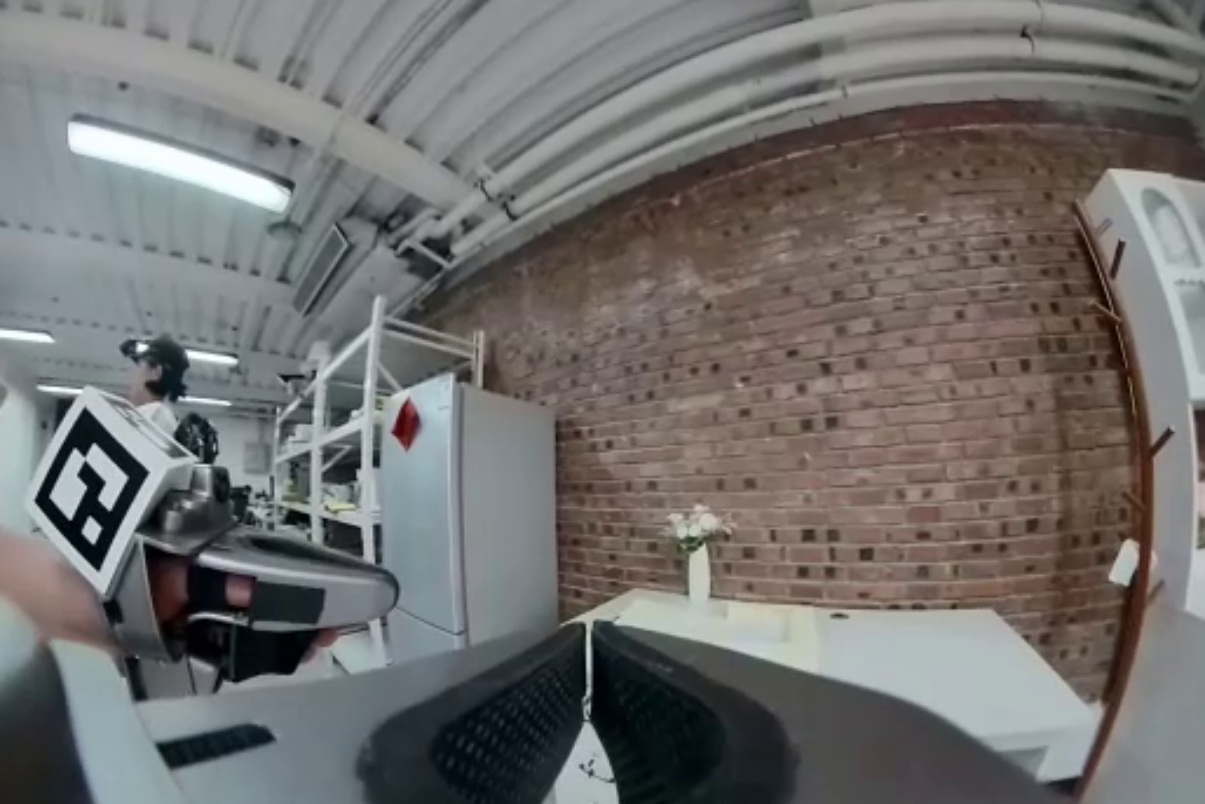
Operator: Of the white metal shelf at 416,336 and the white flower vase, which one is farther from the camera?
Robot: white metal shelf
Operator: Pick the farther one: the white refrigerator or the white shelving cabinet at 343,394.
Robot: white shelving cabinet
